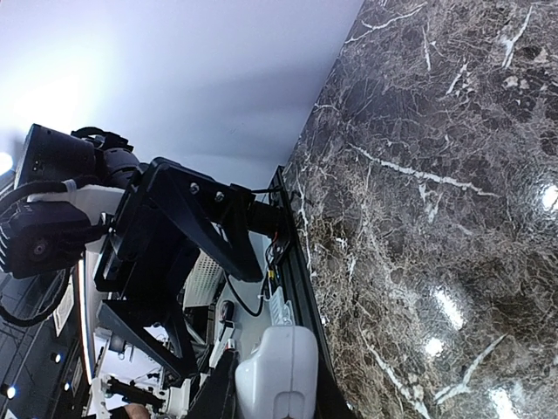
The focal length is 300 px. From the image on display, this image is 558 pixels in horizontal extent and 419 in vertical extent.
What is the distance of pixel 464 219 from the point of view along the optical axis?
0.657ft

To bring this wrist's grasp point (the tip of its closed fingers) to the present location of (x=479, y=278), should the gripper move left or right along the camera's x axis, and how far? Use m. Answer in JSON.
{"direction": "right", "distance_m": 0.147}

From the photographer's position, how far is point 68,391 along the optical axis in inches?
138.79

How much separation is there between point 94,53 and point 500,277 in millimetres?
831

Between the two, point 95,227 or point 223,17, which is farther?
point 223,17

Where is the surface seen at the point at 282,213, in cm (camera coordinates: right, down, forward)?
(2.4, 0.6, 59.8)

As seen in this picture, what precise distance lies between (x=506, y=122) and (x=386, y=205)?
0.515 ft

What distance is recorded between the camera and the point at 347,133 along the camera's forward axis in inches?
17.78

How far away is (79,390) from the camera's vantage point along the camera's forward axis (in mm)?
3716

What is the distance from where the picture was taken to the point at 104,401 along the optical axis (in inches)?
28.56

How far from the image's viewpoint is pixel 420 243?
0.788 ft

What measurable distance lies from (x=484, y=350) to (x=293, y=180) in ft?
1.71

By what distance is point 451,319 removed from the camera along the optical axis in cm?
18.3

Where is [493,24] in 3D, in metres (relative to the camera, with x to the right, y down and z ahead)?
(0.213, -0.177, 0.191)

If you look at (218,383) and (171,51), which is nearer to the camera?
(218,383)

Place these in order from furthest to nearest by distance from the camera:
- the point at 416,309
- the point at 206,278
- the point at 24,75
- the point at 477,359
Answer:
the point at 206,278 > the point at 24,75 > the point at 416,309 > the point at 477,359

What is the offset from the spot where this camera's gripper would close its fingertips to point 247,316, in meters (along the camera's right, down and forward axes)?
(-0.053, 0.183, 0.540)

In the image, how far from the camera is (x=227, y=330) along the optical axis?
0.70 metres

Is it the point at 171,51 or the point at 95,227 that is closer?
the point at 95,227

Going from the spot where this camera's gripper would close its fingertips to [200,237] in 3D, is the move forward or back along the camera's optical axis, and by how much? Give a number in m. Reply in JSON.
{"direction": "forward", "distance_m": 0.055}

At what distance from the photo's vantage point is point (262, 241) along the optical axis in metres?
0.69

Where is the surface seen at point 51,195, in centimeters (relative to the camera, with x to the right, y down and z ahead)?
(-12.2, -0.8, 13.5)

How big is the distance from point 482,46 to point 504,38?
0.03 metres

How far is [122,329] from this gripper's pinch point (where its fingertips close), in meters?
0.12

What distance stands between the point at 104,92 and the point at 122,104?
60 millimetres

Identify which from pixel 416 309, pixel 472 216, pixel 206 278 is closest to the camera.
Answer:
pixel 472 216

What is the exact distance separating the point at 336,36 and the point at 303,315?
591 mm
